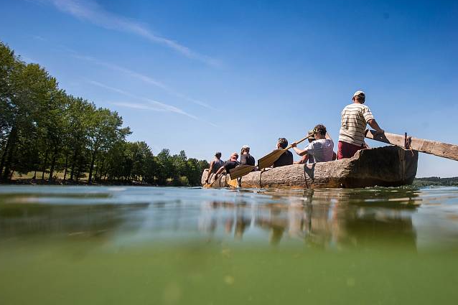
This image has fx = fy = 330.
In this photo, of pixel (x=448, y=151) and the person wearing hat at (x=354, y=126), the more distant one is the person wearing hat at (x=354, y=126).
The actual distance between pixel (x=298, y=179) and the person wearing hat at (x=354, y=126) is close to 1.2 m.
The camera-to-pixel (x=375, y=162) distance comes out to 4.5 m.
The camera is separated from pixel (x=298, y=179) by 5.3 m.
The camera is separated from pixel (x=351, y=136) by 5.0 m.
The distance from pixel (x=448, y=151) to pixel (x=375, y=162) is 0.9 m.
